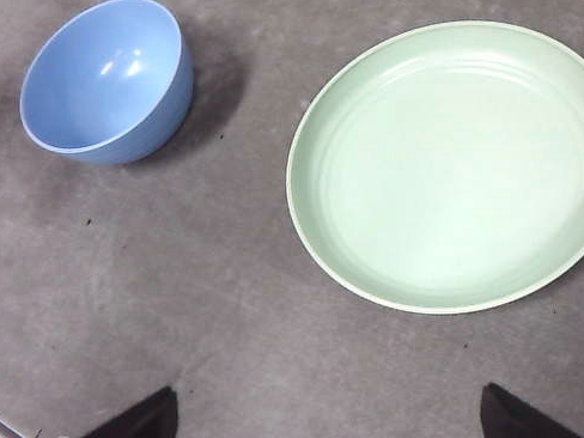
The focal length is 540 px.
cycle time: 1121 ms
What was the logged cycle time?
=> The logged cycle time was 1121 ms.
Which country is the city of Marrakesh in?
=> Marrakesh is in Morocco.
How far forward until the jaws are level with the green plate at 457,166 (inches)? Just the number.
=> 9.7
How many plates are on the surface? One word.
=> One
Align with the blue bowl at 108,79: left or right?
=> left
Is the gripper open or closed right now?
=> The gripper is open.
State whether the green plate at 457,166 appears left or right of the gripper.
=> right
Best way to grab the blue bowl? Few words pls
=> Pinch it by the rim
